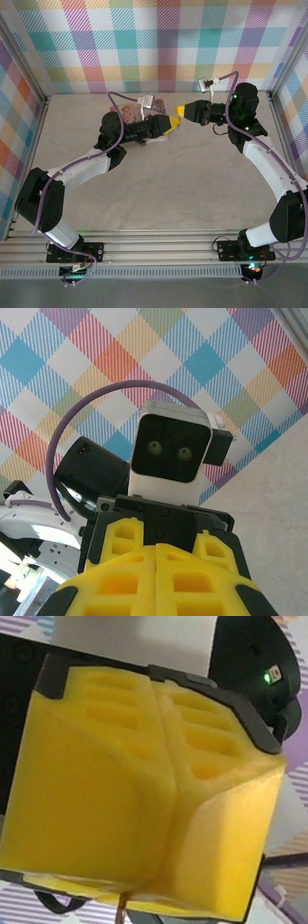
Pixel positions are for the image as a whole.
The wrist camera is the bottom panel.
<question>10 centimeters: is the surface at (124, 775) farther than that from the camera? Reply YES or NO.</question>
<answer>NO</answer>
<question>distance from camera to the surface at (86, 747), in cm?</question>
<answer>8.1 centimeters from the camera.</answer>
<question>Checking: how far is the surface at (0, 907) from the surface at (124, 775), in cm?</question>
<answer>The distance is about 64.4 centimeters.</answer>
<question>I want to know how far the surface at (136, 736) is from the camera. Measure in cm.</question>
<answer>I'd estimate 8.8 centimeters.</answer>
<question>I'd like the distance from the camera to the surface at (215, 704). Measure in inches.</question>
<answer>The surface at (215, 704) sits about 4.8 inches away.</answer>
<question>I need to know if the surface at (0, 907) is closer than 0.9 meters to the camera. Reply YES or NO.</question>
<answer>YES</answer>
